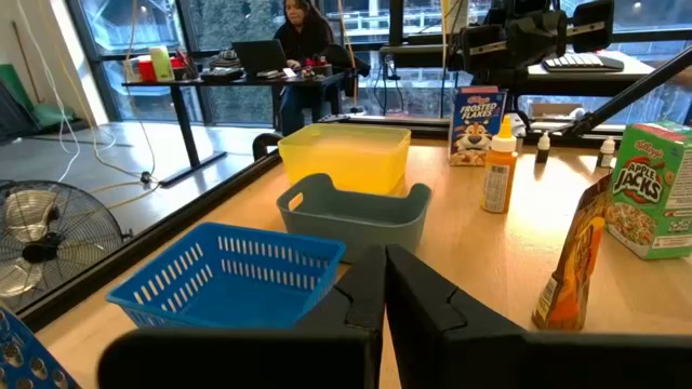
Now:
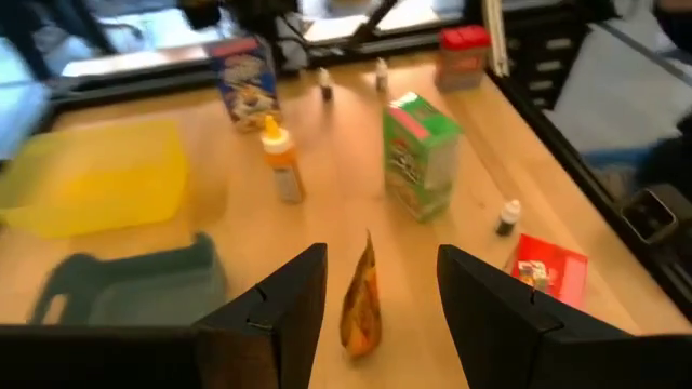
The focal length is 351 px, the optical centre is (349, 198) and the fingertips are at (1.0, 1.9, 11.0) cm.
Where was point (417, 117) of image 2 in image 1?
[670, 128]
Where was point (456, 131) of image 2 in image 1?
out of view
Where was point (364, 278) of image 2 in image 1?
[589, 223]
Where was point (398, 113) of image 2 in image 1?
[645, 127]
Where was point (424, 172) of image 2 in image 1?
[670, 182]
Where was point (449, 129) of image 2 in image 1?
out of view
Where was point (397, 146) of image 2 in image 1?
[633, 166]
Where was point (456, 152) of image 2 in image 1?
out of view
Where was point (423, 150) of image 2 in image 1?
[675, 152]
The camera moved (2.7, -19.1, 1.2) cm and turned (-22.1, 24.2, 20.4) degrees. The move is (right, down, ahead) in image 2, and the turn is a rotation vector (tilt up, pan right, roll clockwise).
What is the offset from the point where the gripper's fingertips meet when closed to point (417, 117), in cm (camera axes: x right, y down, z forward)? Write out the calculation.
Match in image 1: (670, 128)
Lens distortion: small
With the camera's turn undone = (670, 128) rotated by (22.1, -24.2, -20.4) degrees = (440, -79)
Shift in y = -79 − 117 = -196 px
Pixels from centre = -79 − 198 = -277 px
Depth = (focal length × move down − pixels from centre × move ahead) ÷ shift = (351 × (-19.1) − (-277) × 1.2) ÷ (-196) = (-6704.1 − (-332.4)) ÷ (-196) = -6371.7 ÷ (-196) = 32.5 cm
Right of the camera = (x − centre x) × depth ÷ focal length = (417 − 349) × 32.5 ÷ 351 = 6.3 cm
Down from the camera = (y − centre y) × depth ÷ focal length = (117 − 198) × 32.5 ÷ 351 = -7.5 cm
Offset = (right, down, depth) − fingertips = (6.3, -7.5, 32.5) − (1.0, 1.9, 11.0) = (5.3, -9.4, 21.5) cm
Would the fingertips close on that exact spot? no
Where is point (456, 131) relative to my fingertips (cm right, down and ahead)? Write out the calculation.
Match in image 1: out of view, so can't triangulate
Depth by eye ≈ 31.4 cm
Right of the camera = (x − centre x) × depth ÷ focal length = (456 − 349) × 31.4 ÷ 351 = 9.6 cm
Down from the camera = (y − centre y) × depth ÷ focal length = (131 − 198) × 31.4 ÷ 351 = -6.0 cm
Offset = (right, down, depth) − fingertips = (9.6, -6.0, 31.4) − (1.0, 1.9, 11.0) = (8.6, -7.9, 20.4) cm
Would the fingertips close on that exact spot? no
